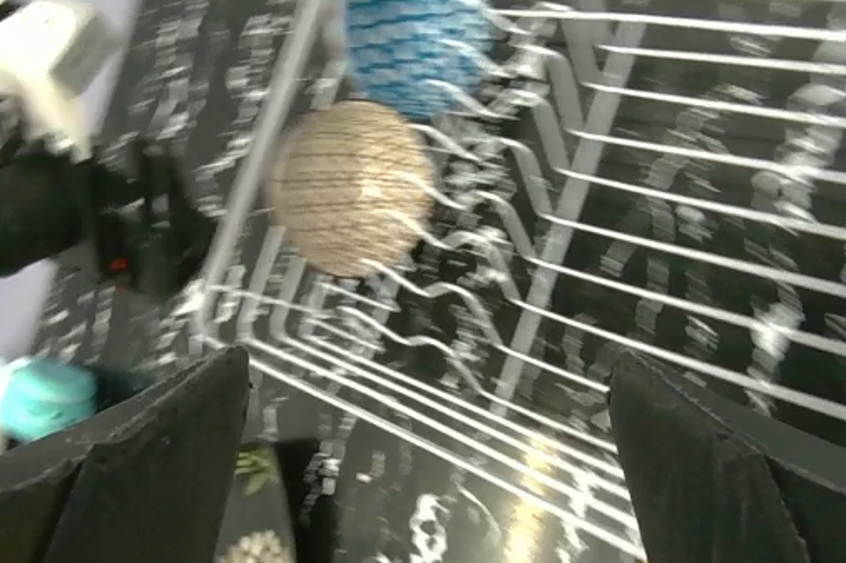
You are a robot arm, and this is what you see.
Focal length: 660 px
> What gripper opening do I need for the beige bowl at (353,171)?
11.1 centimeters.
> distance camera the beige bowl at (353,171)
45.6 centimeters.
